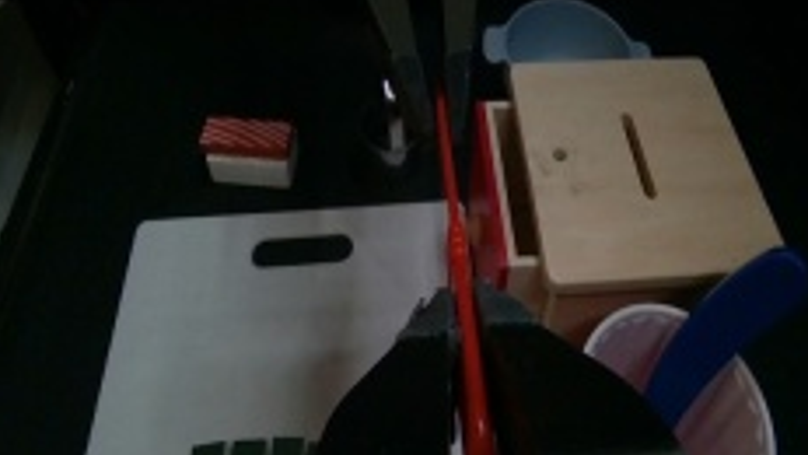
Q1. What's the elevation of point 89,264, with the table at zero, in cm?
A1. 0.0 centimeters

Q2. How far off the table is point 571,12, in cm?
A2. 6.3 centimeters

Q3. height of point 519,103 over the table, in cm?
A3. 11.1 centimeters

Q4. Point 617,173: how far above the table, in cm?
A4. 10.8 centimeters

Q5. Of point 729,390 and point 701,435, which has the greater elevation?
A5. Point 729,390

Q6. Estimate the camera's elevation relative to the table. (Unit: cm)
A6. 36.0 centimeters

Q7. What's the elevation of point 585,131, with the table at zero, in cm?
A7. 11.0 centimeters

